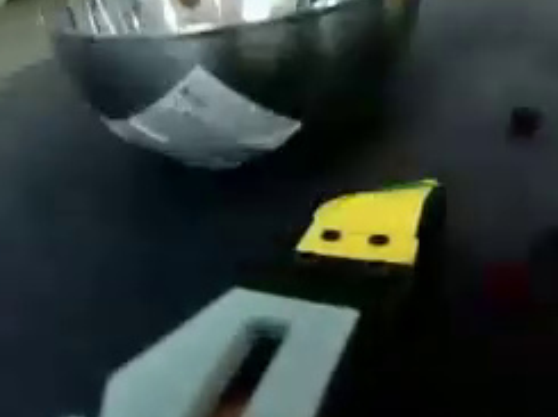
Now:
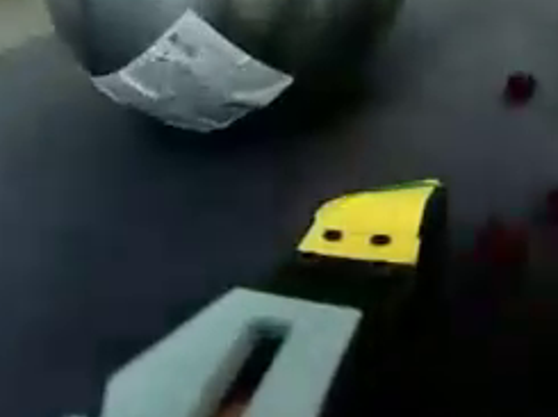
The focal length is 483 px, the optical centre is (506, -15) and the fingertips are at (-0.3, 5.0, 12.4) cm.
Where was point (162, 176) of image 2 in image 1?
[174, 209]
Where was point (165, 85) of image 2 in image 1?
[174, 131]
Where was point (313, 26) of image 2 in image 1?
[321, 62]
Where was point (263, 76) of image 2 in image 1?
[271, 122]
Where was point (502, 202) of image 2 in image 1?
[509, 236]
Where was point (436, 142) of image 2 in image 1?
[443, 175]
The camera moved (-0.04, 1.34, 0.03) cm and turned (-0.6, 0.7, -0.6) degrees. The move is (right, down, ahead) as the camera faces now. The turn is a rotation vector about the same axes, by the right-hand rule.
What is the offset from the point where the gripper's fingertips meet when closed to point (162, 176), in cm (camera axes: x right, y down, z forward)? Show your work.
Same point in image 1: (174, 209)
Lens distortion: too large to triangulate
Estimated depth ~ 15.3 cm
Right of the camera ~ -14.5 cm
Down from the camera ~ 8.0 cm
Offset = (right, down, depth) - fingertips = (-14.5, 8.0, 15.3) - (-0.3, 5.0, 12.4) = (-14.2, 3.0, 2.9) cm
Is that point where the fingertips would close? no
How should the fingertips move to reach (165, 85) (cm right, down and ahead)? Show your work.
Same point in image 1: (174, 131)
Lens distortion: too large to triangulate
Estimated depth ~ 13.5 cm
Right of the camera ~ -11.9 cm
Down from the camera ~ 3.5 cm
Offset = (right, down, depth) - fingertips = (-11.9, 3.5, 13.5) - (-0.3, 5.0, 12.4) = (-11.6, -1.5, 1.1) cm
Is that point where the fingertips would close? no
